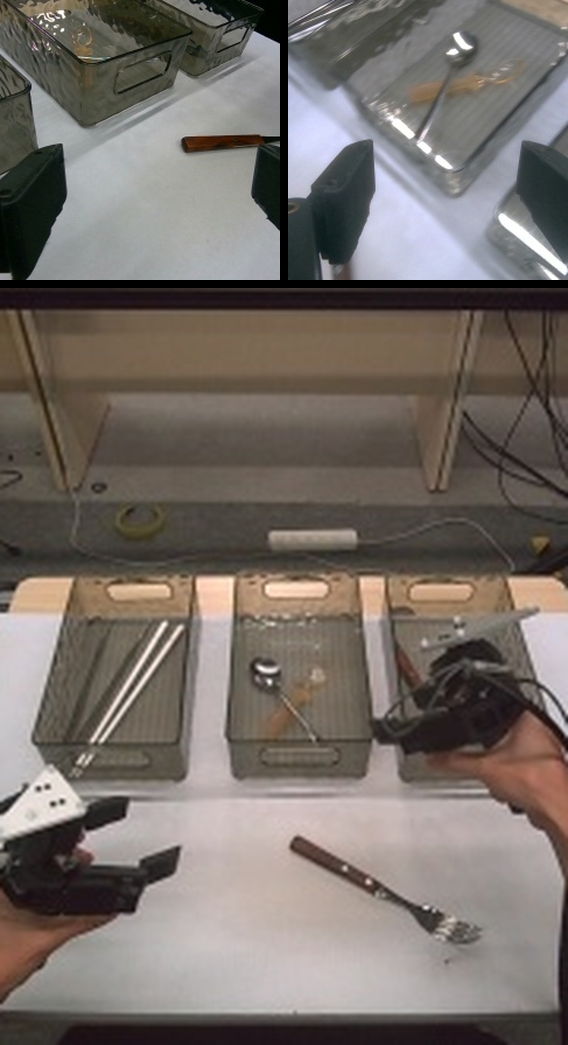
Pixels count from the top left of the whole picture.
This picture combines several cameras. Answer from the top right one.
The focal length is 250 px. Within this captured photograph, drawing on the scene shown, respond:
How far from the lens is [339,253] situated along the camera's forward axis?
7.0 cm

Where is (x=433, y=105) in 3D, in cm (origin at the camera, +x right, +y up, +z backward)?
(0.6, 3.8, -28.3)

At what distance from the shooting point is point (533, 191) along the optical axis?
90 millimetres

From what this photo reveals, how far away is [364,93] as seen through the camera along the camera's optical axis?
28.2 cm

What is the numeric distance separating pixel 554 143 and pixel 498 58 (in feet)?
0.401

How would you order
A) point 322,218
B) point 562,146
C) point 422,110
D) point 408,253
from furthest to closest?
point 422,110 → point 562,146 → point 408,253 → point 322,218

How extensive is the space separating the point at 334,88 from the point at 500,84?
0.200 meters

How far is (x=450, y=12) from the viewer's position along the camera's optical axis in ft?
1.014

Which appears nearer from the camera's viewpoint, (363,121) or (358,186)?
(358,186)

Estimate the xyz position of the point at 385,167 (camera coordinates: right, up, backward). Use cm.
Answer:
(-4.3, -2.8, -25.8)

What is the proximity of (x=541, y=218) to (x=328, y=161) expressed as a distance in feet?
0.758

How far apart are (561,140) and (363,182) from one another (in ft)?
0.743

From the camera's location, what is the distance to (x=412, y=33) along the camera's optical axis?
0.281m

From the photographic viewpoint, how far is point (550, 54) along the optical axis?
30.3cm

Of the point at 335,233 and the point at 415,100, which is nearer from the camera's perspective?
the point at 335,233

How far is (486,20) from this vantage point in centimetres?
33.9

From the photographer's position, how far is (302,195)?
9.91 inches
